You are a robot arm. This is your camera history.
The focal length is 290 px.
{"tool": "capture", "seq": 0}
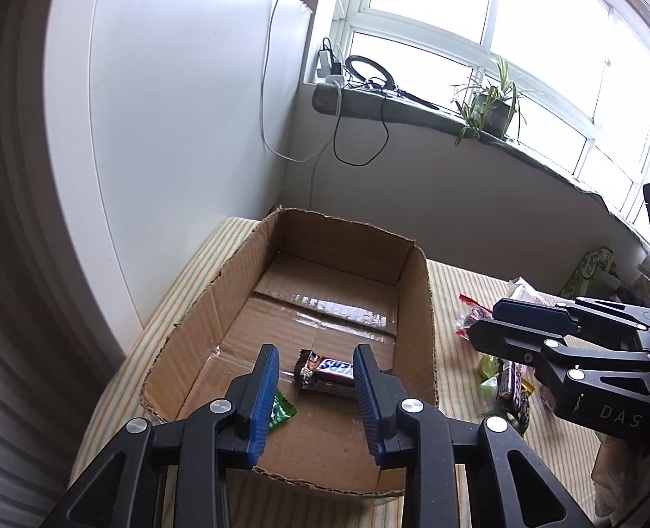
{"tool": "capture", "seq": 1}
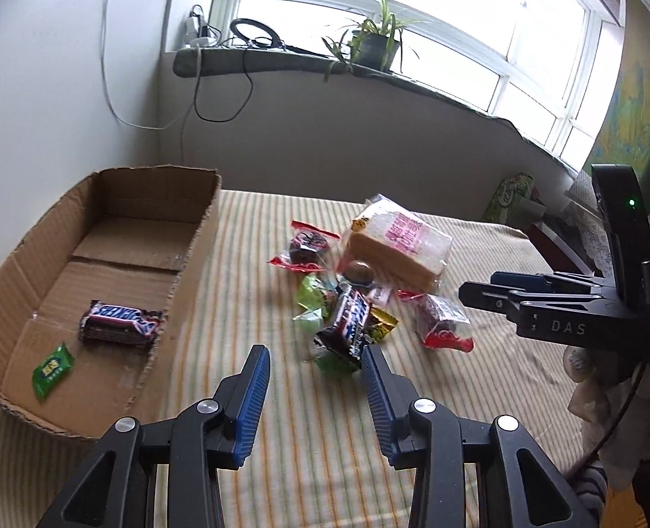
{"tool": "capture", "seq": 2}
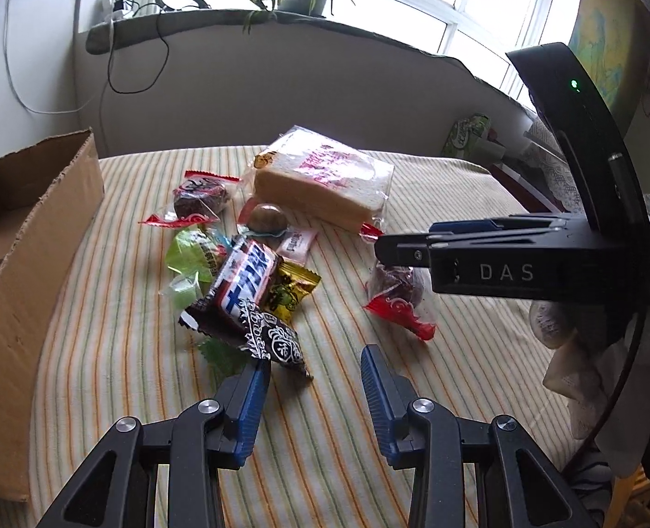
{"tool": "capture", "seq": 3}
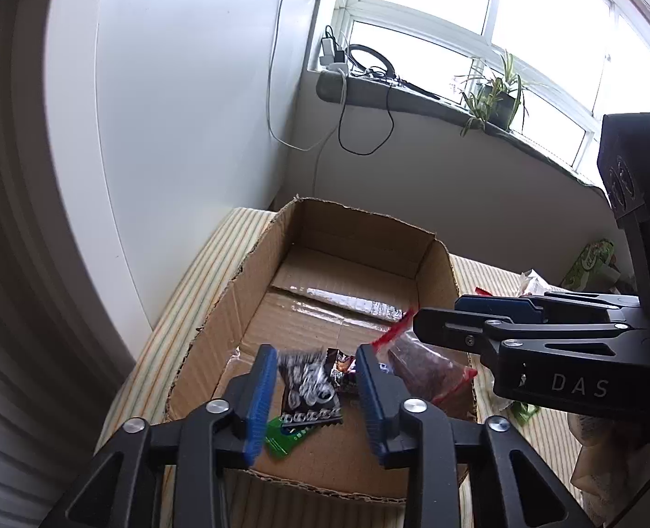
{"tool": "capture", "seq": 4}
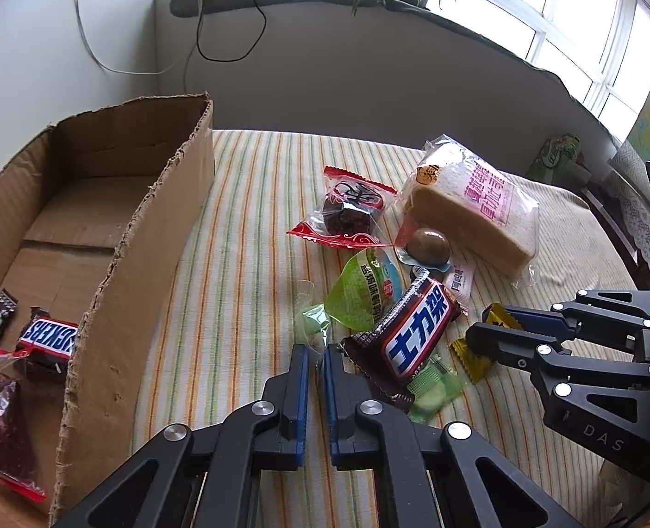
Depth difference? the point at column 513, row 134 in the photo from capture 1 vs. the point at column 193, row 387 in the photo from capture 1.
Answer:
Roughly 56.9 cm.
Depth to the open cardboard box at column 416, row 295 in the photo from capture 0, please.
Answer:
I'd estimate 26.6 cm.
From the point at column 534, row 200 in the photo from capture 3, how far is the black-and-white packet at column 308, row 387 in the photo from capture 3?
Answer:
Roughly 87.1 cm.
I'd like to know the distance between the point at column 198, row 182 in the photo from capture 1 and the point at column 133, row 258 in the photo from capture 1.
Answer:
Approximately 10.2 cm.
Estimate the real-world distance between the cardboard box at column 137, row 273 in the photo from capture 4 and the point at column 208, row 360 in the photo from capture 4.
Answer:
It comes to 5.3 cm.
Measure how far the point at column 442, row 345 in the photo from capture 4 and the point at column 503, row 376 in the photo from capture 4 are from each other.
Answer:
About 4.5 cm, straight-line.
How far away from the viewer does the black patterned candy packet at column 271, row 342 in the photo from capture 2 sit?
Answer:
11.8 cm or so.
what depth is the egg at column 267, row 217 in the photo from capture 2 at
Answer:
The depth is 19.8 cm.
